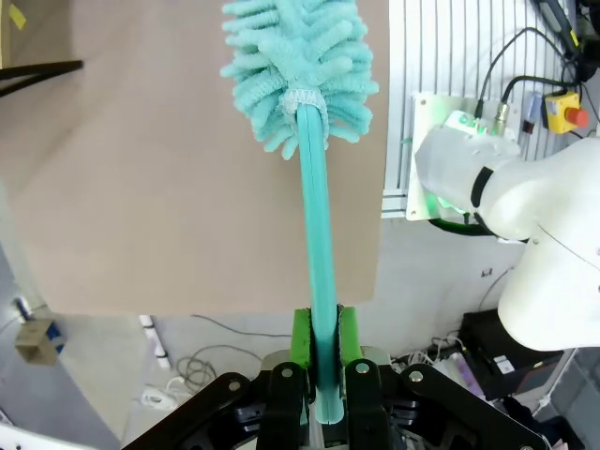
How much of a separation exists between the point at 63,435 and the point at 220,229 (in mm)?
3188

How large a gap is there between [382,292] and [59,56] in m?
1.56

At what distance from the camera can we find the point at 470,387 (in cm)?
161.3

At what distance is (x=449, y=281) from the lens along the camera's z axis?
1616mm

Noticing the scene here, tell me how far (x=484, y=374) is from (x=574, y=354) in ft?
6.90

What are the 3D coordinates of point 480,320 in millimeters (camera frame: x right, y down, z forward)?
(993, 505, 1706)

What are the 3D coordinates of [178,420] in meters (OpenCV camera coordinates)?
(-0.036, 0.054, 0.082)

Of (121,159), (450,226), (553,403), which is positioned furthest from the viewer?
(553,403)

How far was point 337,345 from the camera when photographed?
0.428ft

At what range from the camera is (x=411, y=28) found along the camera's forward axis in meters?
0.48

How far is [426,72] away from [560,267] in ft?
1.31

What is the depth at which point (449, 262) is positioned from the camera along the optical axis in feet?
5.12

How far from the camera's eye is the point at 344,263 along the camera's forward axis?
20.04 inches

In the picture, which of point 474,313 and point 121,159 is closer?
point 121,159

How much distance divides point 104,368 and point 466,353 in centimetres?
220.8

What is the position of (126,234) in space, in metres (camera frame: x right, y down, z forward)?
(-0.262, 0.006, 0.453)

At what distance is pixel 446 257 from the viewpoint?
154.9 cm

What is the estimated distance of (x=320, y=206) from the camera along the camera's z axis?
131 mm

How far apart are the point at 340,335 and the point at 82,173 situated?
44.6 centimetres

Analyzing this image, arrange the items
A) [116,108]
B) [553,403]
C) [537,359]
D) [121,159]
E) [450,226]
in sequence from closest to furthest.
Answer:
[116,108] → [121,159] → [450,226] → [537,359] → [553,403]

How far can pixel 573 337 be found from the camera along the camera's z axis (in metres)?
0.27

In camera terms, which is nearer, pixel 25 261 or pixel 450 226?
pixel 450 226
